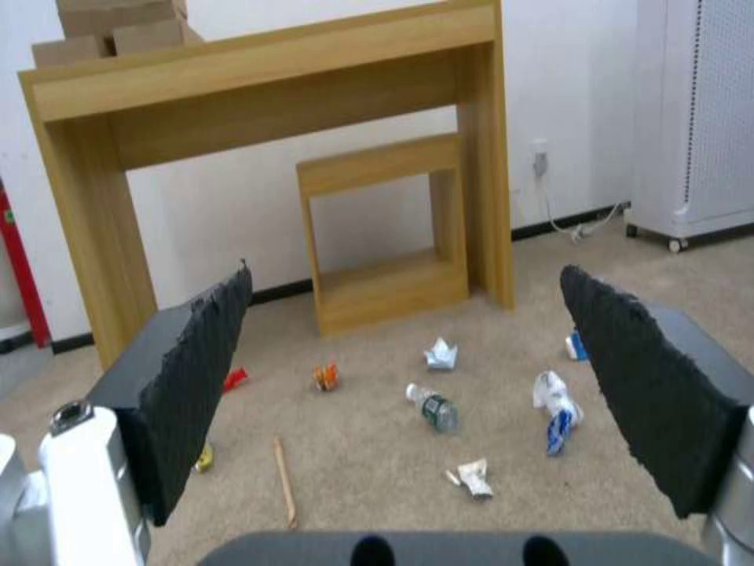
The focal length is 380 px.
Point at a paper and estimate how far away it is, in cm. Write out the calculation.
Position in the image: (441, 358)
Endpoints: (424, 352), (456, 354)
Size in pixels = √((456 - 424)² + (354 - 352)²) = 32 px
True size ≈ 9.9 cm
Depth = focal length × true size / size in pixels = 380 × 9.9 / 32 = 117.6 cm
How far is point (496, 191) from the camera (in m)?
1.276
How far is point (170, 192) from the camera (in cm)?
169.9
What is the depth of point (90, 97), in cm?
103.6
